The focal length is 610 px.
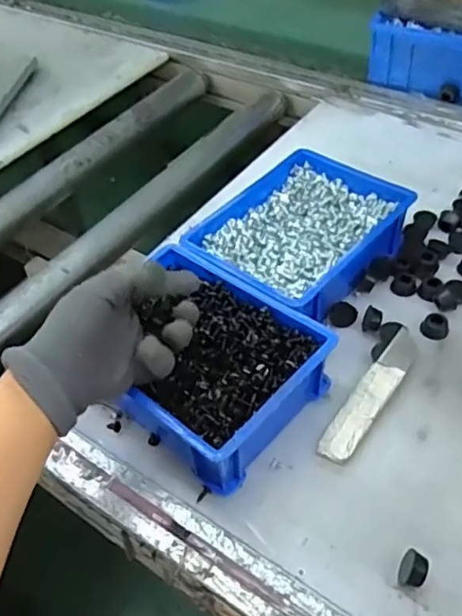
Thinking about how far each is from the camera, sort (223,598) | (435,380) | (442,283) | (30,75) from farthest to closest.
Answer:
(30,75), (442,283), (435,380), (223,598)

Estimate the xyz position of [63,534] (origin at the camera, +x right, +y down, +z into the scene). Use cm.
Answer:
(-28.8, 39.0, 102.6)

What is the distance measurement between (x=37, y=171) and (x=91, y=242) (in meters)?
0.183

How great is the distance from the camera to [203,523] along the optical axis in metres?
0.444

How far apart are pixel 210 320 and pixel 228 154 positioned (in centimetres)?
37.8

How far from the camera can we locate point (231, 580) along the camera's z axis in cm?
41.4

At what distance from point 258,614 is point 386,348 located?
242 millimetres

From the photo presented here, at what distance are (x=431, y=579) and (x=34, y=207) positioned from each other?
63.5cm

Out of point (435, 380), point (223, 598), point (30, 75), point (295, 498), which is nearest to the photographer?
point (223, 598)

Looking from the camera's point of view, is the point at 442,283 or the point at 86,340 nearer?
the point at 86,340

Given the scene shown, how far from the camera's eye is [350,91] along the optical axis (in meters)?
0.842

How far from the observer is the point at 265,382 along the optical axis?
0.459 m

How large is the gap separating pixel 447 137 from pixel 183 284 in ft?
1.502

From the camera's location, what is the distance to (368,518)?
0.442 meters

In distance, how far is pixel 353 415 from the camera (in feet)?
1.589

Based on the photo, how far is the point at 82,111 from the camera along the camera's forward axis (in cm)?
90.0

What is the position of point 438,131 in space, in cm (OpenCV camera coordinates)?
(25.8, -22.0, 76.5)

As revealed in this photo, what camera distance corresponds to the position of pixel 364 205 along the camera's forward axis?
611 millimetres

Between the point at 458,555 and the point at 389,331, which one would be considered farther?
the point at 389,331

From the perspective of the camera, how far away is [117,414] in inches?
20.28

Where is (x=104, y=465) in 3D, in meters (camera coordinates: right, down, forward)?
(-0.102, 0.128, 0.484)

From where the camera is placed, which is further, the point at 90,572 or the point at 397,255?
the point at 90,572

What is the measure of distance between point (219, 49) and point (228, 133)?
8.66 inches
